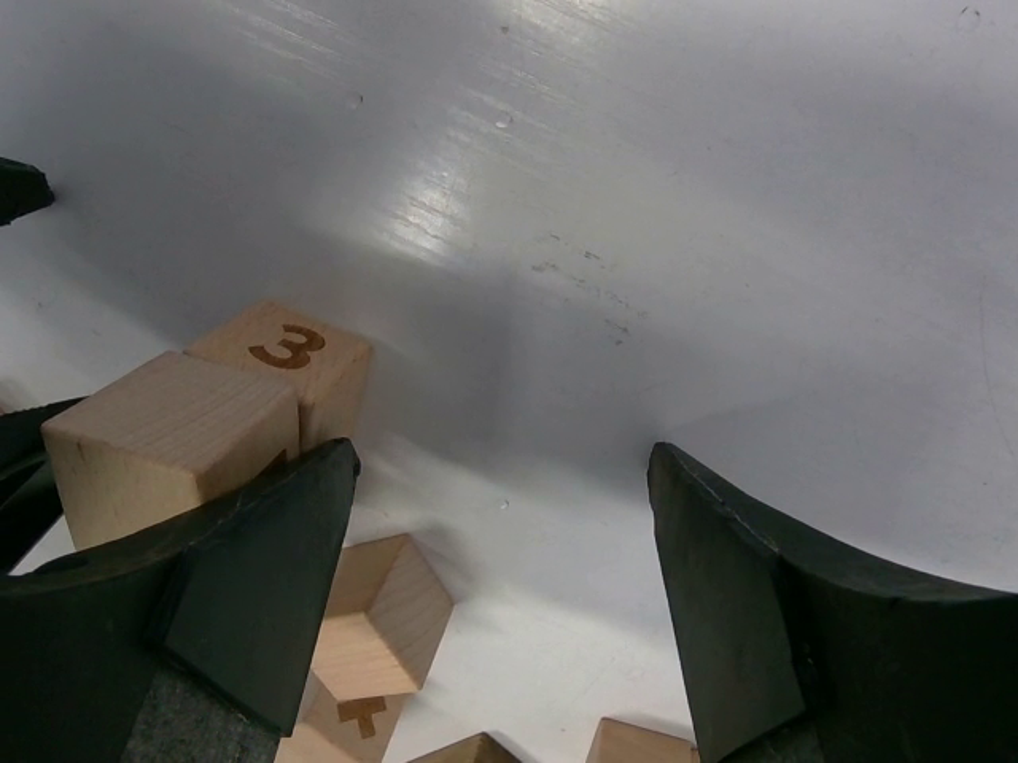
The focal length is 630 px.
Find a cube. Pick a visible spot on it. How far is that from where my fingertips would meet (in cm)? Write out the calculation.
Where the fingertips would meet: pixel (499, 456), depth ≈ 14.9 cm
Cube: pixel (390, 608), depth ≈ 16.2 cm
Forward = object depth − fingertip depth = 16.2 − 14.9 = 1.3 cm
Right of the fingertips ≈ -2.9 cm
Down from the fingertips ≈ 4.1 cm
Total distance = √(forward² + right² + down²) = √(1.3² + (-2.9)² + 4.1²) = 5.2 cm
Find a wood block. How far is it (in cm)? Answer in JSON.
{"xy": [182, 429], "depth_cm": 10.7}
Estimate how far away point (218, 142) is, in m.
0.134
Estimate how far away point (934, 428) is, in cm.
13.1
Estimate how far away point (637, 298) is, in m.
0.131
